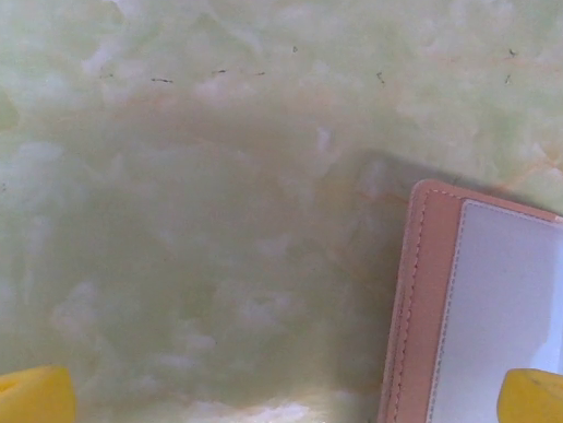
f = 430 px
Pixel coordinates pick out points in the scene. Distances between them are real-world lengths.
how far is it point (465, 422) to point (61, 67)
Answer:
157 mm.
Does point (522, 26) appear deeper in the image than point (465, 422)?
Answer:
Yes.
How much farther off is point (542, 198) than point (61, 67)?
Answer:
38 mm.
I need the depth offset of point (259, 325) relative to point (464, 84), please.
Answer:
-23 mm.
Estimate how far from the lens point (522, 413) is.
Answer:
83 mm.
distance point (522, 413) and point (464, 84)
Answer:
105 mm.
